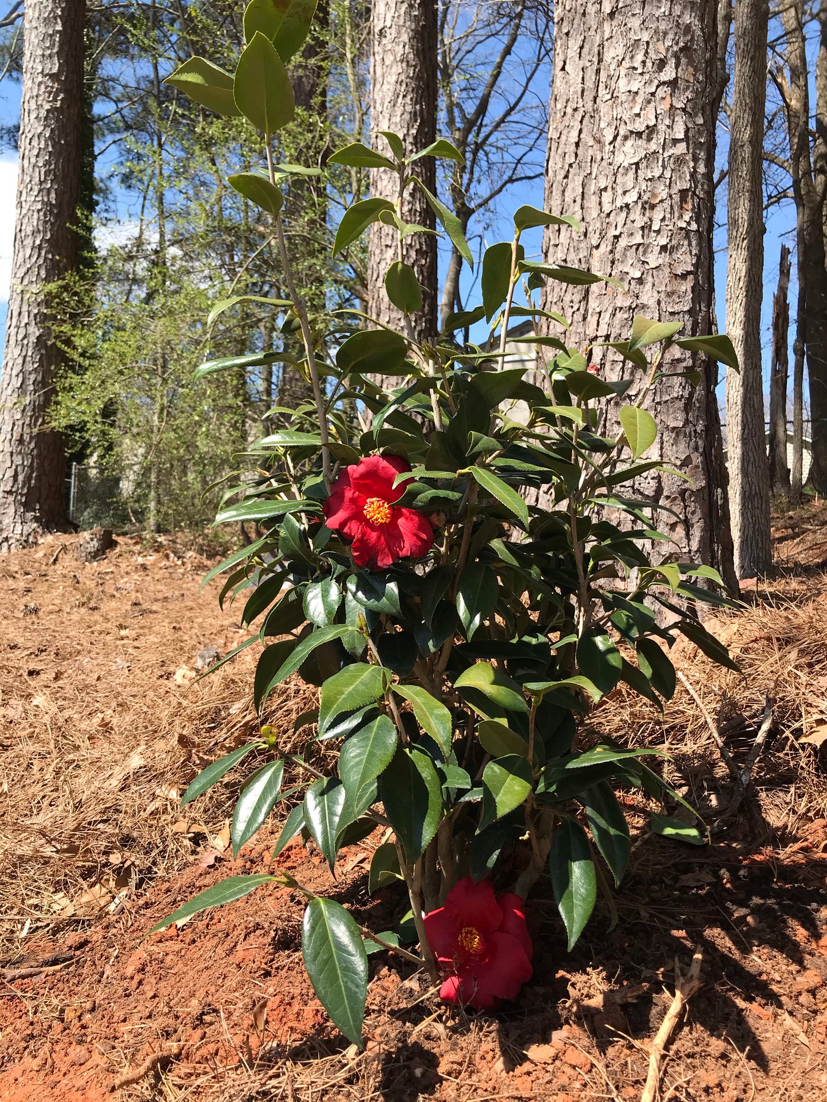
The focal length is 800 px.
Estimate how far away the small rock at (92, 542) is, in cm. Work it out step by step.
Endpoints: (75, 544), (113, 544)
Real span ≈ 27.0 cm
Span in pixels = 113 - 75 = 38 px
Distance from the camera = focal length * real span / span in pixels = 800 * 27.0 / 38 = 568.4 cm
